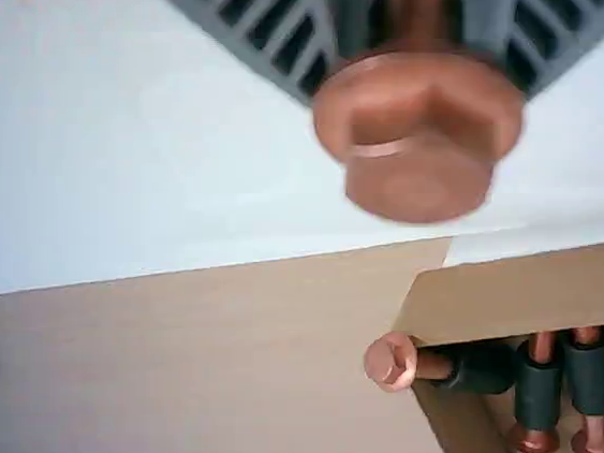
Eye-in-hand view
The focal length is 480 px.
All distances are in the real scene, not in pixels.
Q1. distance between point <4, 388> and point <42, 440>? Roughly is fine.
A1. About 0.03 meters

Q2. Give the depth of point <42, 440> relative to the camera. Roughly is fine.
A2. About 0.25 meters

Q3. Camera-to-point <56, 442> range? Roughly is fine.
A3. About 0.25 meters

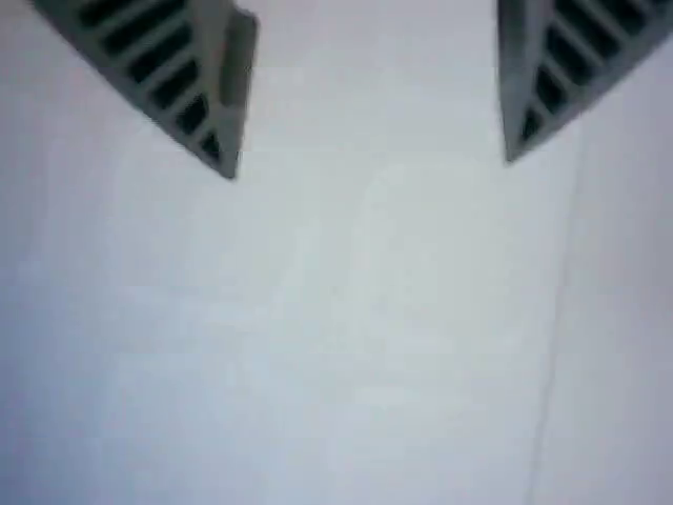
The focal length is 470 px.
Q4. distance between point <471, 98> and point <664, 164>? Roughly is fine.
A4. About 0.13 meters

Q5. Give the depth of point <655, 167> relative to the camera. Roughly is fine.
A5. About 0.30 meters

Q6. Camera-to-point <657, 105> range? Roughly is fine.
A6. About 0.30 meters

